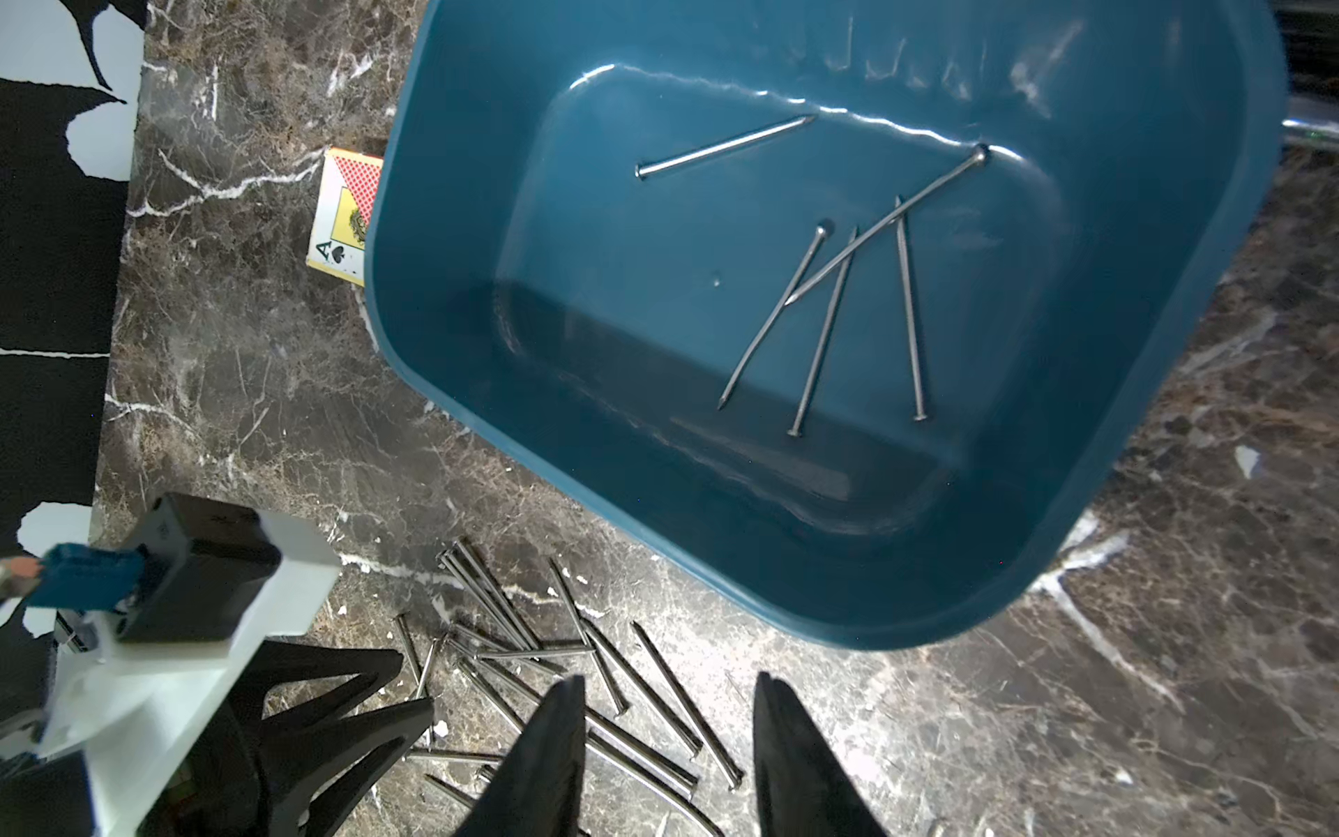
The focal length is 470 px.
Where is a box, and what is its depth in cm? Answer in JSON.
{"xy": [465, 217], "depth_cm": 21.3}
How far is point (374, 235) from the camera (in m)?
0.186
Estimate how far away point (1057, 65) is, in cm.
12.1
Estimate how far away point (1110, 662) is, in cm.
14.7
